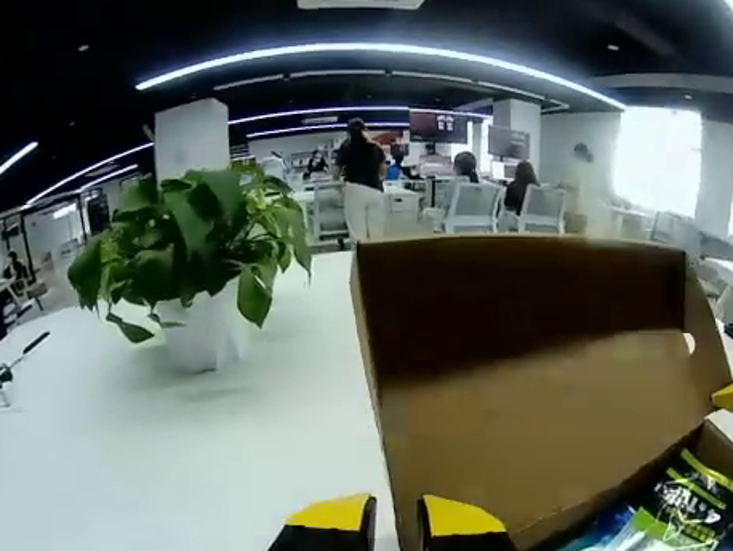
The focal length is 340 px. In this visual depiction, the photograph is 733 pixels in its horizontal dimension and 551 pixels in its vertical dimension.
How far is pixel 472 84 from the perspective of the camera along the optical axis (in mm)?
4730

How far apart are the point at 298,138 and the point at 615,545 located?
663.2 cm

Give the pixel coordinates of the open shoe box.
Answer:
(511, 388)

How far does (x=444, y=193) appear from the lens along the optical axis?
2.72 m

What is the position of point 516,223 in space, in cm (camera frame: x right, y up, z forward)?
(132.1, 51.1, 281.5)

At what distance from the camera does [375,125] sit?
19.724 feet

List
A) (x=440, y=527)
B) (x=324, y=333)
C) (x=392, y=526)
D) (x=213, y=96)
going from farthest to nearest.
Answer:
(x=213, y=96) → (x=324, y=333) → (x=392, y=526) → (x=440, y=527)

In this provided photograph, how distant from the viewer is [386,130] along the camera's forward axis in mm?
6068

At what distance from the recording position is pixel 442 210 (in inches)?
107.57

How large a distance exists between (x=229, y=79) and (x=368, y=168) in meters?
3.35

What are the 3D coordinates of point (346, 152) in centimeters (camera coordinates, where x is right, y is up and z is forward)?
(-17.9, 102.3, 267.9)

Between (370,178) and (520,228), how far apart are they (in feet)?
4.52

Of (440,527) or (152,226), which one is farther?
(152,226)

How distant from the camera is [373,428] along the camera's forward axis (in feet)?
1.11

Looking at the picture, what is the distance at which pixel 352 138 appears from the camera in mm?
2661

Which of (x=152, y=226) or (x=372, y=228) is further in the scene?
(x=372, y=228)

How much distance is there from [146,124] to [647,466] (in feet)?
21.50

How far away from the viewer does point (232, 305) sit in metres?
0.45
